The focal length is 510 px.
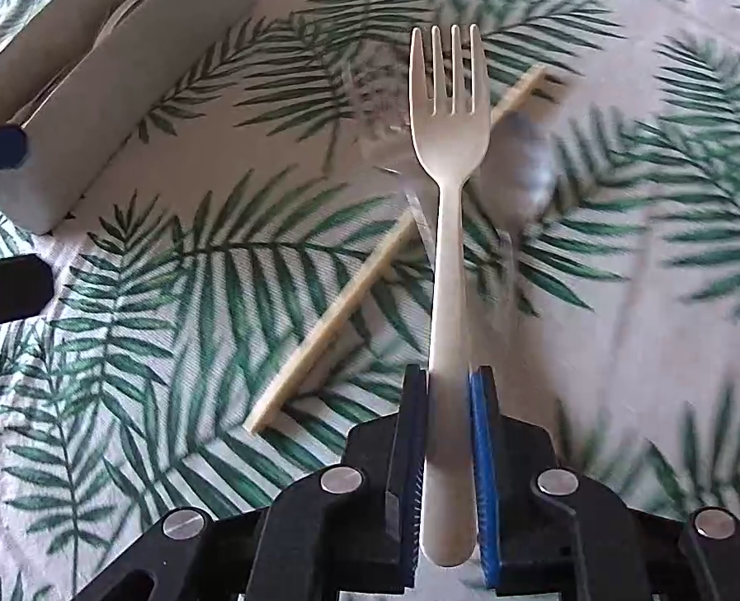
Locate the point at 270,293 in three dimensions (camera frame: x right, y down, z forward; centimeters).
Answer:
(-3.7, -0.2, 18.7)

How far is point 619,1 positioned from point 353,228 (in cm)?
19.9

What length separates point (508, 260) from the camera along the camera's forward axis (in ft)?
0.57

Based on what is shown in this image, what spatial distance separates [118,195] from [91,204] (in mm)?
18

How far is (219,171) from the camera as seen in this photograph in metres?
0.22

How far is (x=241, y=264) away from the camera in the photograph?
0.20m

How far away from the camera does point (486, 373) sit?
11.7 cm

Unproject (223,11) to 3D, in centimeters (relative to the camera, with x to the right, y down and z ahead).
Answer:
(-9.1, -16.3, 25.3)

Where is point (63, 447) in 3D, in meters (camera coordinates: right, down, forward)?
(-0.130, 0.063, 0.179)

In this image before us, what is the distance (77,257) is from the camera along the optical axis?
0.709 ft

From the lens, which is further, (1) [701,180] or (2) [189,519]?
(1) [701,180]

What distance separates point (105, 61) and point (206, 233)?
107 millimetres

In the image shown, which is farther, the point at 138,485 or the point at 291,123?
the point at 291,123

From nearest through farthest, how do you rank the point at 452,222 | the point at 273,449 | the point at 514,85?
the point at 452,222
the point at 273,449
the point at 514,85

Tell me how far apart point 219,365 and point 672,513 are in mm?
161

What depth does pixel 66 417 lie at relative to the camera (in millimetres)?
184

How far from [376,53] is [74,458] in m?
0.23

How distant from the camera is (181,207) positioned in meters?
0.21

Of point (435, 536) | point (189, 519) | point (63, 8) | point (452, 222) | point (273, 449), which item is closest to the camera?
point (189, 519)

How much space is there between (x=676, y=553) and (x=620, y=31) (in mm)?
244

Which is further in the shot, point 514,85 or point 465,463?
point 514,85

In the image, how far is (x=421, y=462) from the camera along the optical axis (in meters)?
0.09

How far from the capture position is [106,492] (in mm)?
168
